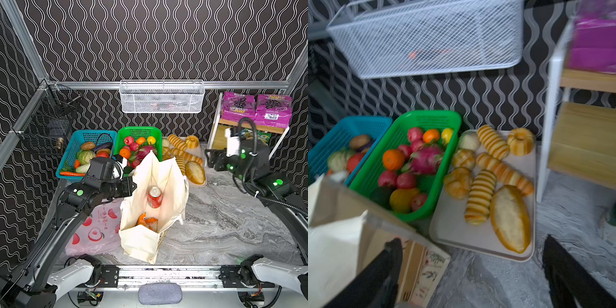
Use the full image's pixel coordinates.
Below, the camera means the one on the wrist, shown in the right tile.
Operator check: the bread tray seen at <453, 232> left or right of TCP?
left
What's the approach-axis offset to the bread tray seen at <453, 232> from the fingertips? Measure in mm. Roughly is fine.
251 millimeters
